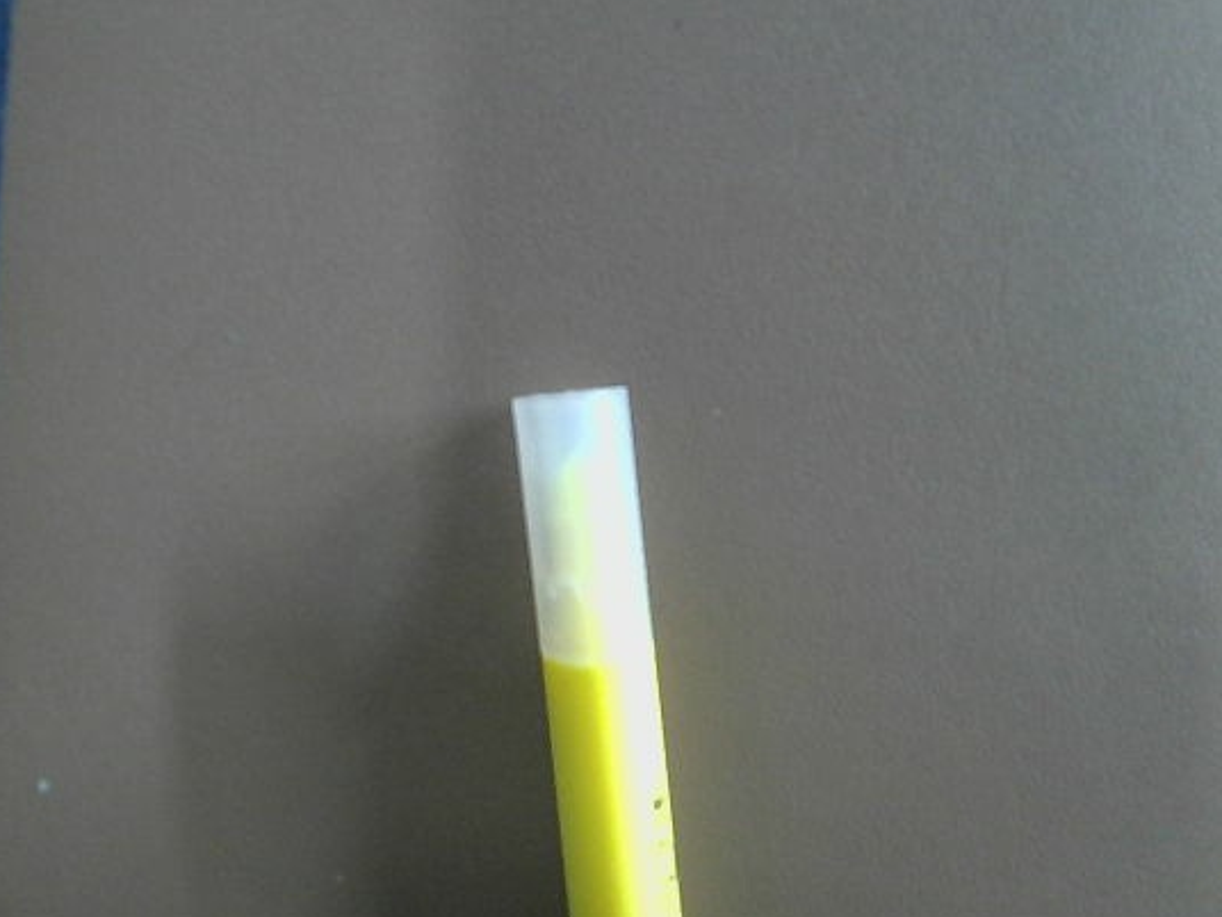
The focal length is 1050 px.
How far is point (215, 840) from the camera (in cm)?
15.4
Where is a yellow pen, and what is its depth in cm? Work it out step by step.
Location: (575, 439)
Edge pixels: (548, 705), (657, 693)
Apparent span = sqrt((657 - 548)^2 + (705 - 693)^2) = 110 px
Actual span: about 1.5 cm
Distance = focal length * actual span / apparent span = 1050 * 1.5 / 110 = 14.3 cm
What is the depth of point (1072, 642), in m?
0.154
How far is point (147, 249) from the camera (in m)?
0.148
